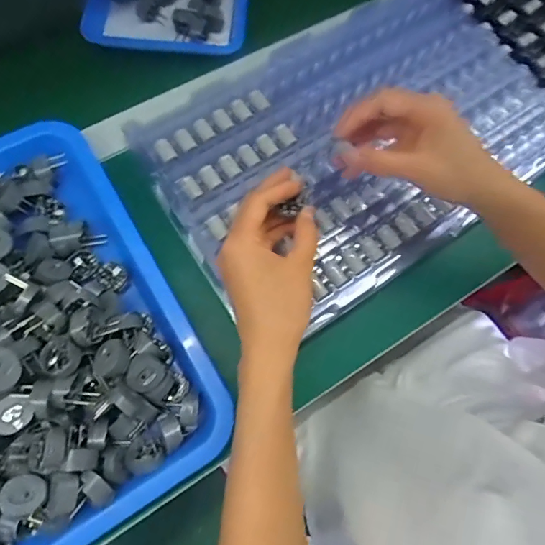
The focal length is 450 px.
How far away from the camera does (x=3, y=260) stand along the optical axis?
1.226 ft

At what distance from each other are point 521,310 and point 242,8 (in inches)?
20.64

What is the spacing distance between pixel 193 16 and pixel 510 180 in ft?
1.215

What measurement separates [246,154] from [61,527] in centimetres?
31.6

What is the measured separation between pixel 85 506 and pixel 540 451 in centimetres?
29.4

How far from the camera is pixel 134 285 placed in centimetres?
40.5

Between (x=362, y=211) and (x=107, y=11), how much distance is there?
1.206 feet

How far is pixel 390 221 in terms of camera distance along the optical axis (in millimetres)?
392

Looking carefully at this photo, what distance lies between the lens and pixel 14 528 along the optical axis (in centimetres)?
31.5

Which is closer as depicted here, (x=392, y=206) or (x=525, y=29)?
(x=392, y=206)

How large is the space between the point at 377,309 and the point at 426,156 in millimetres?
153

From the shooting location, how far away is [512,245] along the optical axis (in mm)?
358

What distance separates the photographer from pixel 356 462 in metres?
0.371

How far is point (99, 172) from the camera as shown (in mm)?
394

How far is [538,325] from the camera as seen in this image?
0.606 m

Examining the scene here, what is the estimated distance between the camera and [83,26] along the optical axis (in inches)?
18.21

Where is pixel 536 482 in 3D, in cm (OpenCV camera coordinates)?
(11.4, 9.1, 20.2)

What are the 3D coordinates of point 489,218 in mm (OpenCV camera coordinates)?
(166, -41, 342)

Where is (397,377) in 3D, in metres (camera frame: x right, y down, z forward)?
(0.129, 0.107, 0.472)

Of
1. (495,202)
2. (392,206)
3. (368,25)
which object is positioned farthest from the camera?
(368,25)

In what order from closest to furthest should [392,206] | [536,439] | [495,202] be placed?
[536,439] < [495,202] < [392,206]

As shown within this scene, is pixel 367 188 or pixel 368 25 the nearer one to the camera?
pixel 367 188

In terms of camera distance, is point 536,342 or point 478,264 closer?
point 478,264
